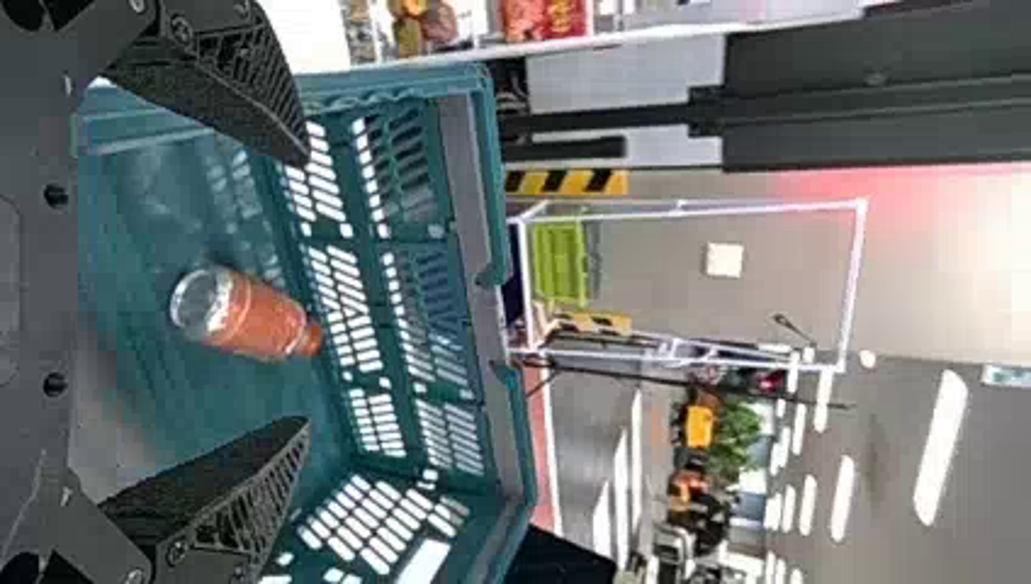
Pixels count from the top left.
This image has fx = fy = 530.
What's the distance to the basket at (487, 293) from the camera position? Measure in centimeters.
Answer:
Around 46.5 centimeters.
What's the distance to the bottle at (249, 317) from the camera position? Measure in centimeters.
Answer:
Around 42.5 centimeters.
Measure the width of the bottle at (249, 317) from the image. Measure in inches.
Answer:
Around 2.5 inches.
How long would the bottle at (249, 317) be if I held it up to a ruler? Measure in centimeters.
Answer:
Around 13.9 centimeters.
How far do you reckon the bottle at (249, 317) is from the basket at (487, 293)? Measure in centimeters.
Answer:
Around 19.6 centimeters.
